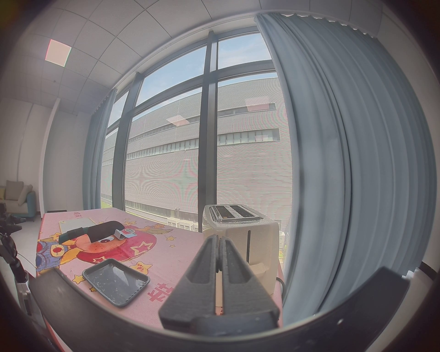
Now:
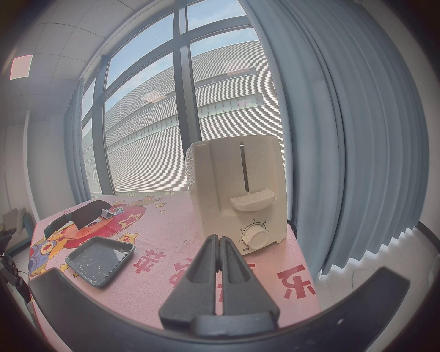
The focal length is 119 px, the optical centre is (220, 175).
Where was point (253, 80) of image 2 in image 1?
[271, 115]
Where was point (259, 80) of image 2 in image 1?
[277, 116]
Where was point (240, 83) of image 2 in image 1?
[259, 118]
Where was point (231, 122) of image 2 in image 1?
[247, 156]
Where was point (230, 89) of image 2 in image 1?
[250, 123]
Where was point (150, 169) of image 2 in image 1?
[163, 186]
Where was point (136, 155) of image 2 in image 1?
[151, 169]
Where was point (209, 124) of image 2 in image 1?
[226, 152]
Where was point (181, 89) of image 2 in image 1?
[203, 117]
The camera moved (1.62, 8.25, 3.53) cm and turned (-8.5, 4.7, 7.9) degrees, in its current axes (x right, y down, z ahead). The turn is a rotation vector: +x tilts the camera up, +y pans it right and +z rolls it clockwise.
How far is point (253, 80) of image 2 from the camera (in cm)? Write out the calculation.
Match in image 1: (271, 115)
Lens distortion: too large to triangulate
Estimated depth ≈ 63.2 cm
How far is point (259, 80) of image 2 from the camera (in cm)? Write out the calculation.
Match in image 1: (277, 116)
Lens distortion: too large to triangulate
Estimated depth ≈ 62.0 cm
